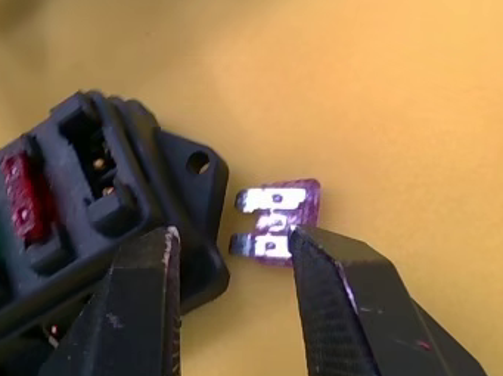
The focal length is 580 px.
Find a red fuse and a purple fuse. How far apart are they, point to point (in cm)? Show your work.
Red fuse: pixel (28, 190), depth ≈ 12.0 cm
Purple fuse: pixel (283, 205), depth ≈ 12.6 cm
Difference in the image plane ≈ 5.4 cm
Depth difference = 12.6 − 12.0 = 0.6 cm
Distance = √(difference in the image plane² + depth difference²) = √(5.4² + 0.6²) = 5.4 cm
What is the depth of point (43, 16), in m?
0.18
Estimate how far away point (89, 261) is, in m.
0.11
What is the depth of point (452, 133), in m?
0.12
